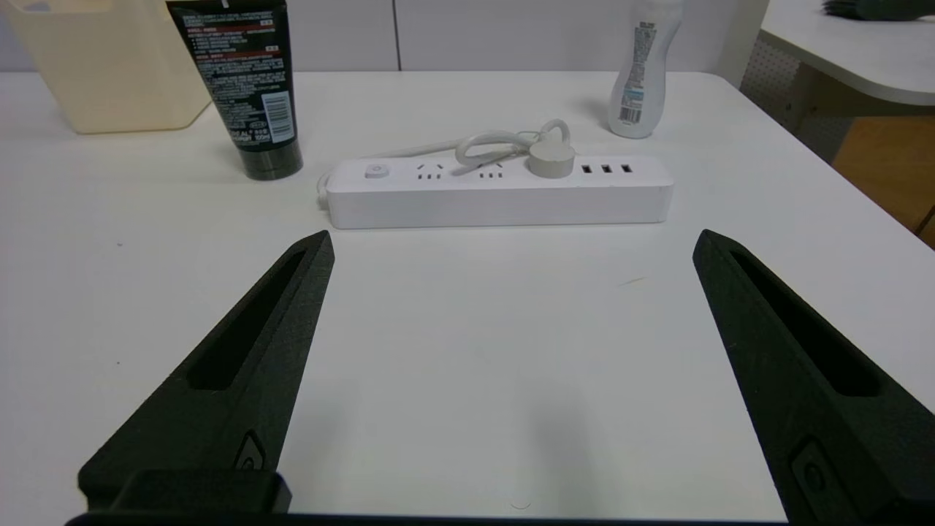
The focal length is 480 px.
<question>Determine the 3D coordinates of the power strip in the camera frame, defined as x right, y down, z forward, and express them in mm.</question>
<answer>[17, -49, 315]</answer>
